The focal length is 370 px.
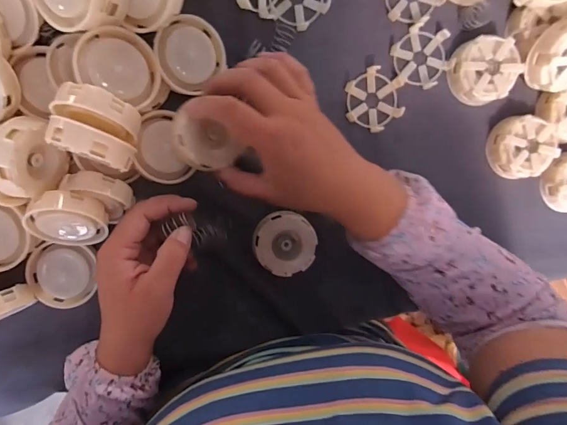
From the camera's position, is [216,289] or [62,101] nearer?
[62,101]

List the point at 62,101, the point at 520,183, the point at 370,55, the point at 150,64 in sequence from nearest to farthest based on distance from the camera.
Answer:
the point at 62,101 < the point at 150,64 < the point at 370,55 < the point at 520,183

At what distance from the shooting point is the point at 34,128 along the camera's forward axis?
0.281m

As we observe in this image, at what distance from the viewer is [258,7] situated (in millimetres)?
352

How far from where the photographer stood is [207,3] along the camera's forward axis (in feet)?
1.199

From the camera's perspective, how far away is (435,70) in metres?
0.410

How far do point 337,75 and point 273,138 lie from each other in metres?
0.154

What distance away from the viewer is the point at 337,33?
0.392m

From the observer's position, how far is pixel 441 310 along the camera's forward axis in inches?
14.40

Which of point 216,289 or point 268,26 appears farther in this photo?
point 216,289

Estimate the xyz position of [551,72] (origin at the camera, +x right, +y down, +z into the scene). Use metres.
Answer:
(0.267, -0.141, 0.391)

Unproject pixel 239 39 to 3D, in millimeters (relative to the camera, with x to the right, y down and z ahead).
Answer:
(-46, -180, 378)

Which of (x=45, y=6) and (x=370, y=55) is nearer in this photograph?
(x=45, y=6)

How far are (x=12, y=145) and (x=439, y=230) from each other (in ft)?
1.152

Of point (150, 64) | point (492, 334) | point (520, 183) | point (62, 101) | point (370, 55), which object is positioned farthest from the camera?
point (520, 183)

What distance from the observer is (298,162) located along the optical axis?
295mm

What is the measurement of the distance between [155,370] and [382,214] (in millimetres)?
254

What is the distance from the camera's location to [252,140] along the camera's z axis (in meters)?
0.285

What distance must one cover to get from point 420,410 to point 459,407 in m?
0.029

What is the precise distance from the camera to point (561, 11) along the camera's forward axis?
0.409 meters

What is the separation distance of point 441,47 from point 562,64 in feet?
0.375

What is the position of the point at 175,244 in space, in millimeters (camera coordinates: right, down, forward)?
(-88, 26, 290)

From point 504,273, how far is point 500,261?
0.46 inches
